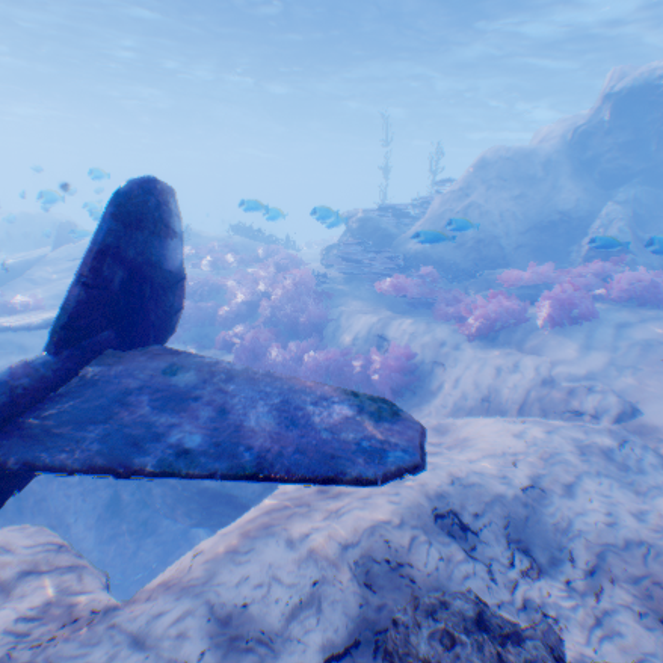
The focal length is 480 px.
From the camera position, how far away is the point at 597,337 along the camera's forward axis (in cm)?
913

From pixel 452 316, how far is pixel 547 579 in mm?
7300

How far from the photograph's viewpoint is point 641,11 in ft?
62.1

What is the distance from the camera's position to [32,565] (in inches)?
138

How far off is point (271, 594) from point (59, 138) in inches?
2801

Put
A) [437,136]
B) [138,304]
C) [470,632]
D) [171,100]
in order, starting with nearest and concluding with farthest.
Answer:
[470,632], [138,304], [171,100], [437,136]

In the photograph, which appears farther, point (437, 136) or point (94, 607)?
point (437, 136)

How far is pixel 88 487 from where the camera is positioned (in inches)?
424

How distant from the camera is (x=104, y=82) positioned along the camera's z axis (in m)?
32.2

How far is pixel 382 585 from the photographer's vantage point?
12.7 feet

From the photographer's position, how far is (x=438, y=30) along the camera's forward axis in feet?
70.4

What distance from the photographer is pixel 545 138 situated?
1619 centimetres

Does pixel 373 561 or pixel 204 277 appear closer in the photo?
pixel 373 561

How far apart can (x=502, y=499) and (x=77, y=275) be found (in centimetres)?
433

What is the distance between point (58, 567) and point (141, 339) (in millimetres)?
1863

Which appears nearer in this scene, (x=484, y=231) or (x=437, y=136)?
(x=484, y=231)

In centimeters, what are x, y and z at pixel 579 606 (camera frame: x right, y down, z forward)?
(195, 214, 428)

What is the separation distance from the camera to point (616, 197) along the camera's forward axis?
46.5ft

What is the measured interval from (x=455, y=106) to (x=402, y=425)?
3708 cm

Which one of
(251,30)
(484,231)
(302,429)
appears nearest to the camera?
(302,429)

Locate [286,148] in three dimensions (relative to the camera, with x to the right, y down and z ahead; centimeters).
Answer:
(-583, -2337, 5866)

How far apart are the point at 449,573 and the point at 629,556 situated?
188 centimetres

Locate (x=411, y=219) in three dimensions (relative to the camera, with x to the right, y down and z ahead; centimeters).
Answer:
(278, -402, 1684)
